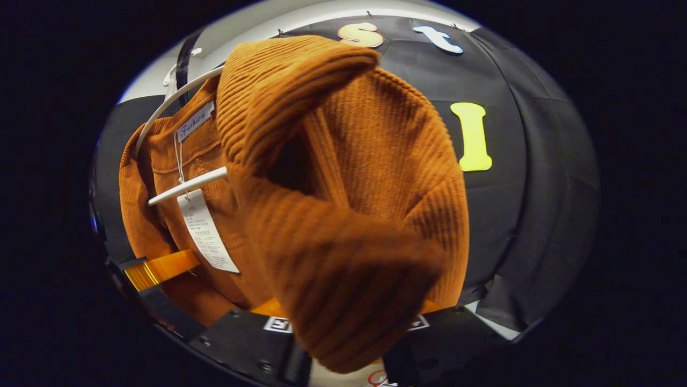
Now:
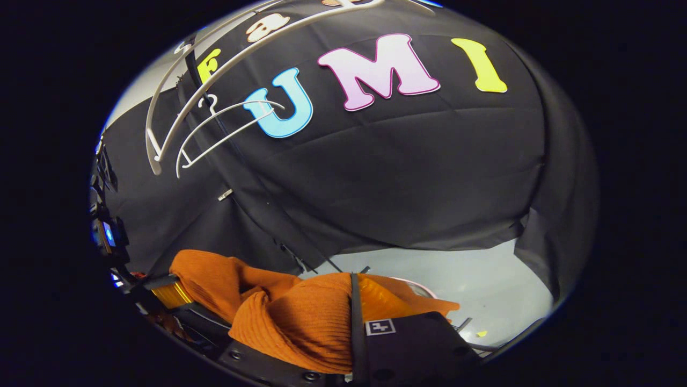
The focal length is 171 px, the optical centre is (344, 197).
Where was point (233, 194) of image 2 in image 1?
hidden
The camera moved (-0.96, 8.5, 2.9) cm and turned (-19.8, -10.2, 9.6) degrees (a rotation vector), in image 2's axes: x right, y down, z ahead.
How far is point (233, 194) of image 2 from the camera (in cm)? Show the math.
Match in image 1: hidden, so can't triangulate
Estimated depth ~ 83.7 cm
